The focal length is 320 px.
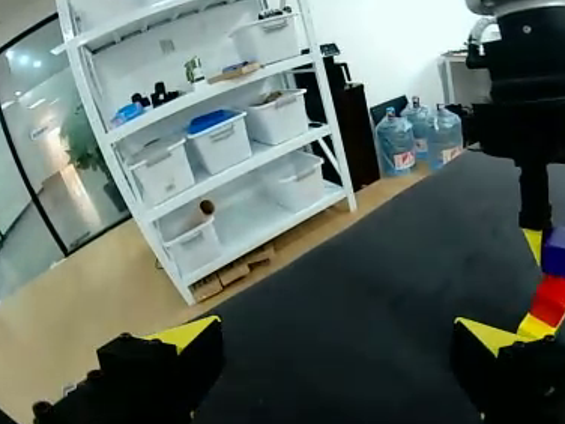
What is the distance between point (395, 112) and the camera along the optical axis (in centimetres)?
229.4

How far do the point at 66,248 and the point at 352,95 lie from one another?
295.0 centimetres

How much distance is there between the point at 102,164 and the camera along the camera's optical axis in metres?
2.607

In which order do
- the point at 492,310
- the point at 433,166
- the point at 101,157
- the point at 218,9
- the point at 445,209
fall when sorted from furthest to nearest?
the point at 101,157, the point at 433,166, the point at 218,9, the point at 445,209, the point at 492,310

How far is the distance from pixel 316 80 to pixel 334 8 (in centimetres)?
73.8

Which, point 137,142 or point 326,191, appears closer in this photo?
point 137,142

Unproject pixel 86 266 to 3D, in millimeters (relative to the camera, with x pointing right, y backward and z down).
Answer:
(-1738, -2361, 472)

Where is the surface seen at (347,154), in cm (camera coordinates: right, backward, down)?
(40.6, -193.6, -36.5)

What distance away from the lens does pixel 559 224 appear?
0.356m

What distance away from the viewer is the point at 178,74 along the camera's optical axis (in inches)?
64.25

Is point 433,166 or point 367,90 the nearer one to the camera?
point 433,166

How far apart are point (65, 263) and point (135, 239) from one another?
0.925 m

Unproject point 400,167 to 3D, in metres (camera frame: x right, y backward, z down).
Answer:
(0.792, -2.021, -0.302)

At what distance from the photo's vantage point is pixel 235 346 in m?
0.392

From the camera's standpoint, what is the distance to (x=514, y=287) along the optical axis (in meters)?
0.313

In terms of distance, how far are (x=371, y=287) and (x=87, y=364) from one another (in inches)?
69.70

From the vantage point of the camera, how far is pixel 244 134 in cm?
148.0

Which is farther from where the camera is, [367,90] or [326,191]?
[367,90]

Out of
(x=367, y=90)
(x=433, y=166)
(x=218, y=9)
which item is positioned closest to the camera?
(x=218, y=9)

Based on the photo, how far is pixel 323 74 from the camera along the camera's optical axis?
152.6 centimetres

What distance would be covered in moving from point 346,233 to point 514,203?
1.012 ft

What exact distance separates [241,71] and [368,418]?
1402mm

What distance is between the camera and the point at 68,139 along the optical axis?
2358mm
